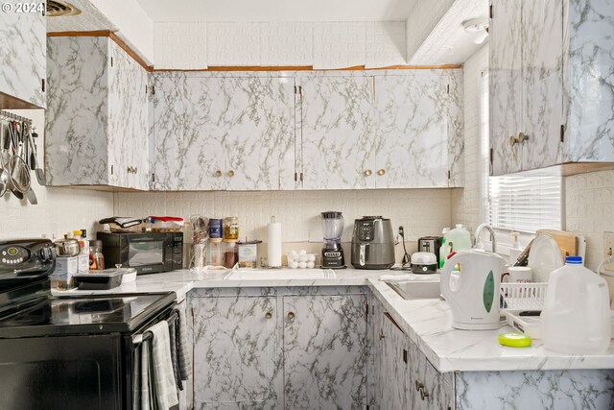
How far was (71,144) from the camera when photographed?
3.06m

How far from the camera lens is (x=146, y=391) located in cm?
205

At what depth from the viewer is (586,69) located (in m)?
1.58

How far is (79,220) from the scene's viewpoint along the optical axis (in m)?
3.37

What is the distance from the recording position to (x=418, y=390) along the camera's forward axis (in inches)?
78.7

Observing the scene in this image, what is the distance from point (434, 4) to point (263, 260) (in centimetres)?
202

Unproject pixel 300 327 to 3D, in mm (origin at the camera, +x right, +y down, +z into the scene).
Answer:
(-37, 734, 3334)

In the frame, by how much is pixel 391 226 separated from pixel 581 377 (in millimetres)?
2429

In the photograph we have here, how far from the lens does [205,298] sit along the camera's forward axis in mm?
3322

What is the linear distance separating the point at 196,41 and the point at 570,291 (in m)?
2.96

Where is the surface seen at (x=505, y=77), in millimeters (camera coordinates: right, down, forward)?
(737, -475, 2074)

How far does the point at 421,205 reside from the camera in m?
4.07

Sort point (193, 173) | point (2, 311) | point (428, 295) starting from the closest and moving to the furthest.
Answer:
1. point (2, 311)
2. point (428, 295)
3. point (193, 173)

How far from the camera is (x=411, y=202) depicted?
4.07 meters

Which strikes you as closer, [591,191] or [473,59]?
[591,191]

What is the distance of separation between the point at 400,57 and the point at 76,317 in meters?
2.66

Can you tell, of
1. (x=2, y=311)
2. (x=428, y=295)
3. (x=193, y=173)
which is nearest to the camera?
(x=2, y=311)

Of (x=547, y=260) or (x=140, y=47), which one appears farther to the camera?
(x=140, y=47)

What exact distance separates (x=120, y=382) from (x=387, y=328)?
1.30 metres

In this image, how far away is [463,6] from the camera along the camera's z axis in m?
2.70

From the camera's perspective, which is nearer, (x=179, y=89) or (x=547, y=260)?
(x=547, y=260)

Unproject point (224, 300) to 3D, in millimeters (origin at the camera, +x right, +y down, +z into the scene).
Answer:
(-489, 566, 3324)

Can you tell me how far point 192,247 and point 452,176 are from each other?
1.83 meters
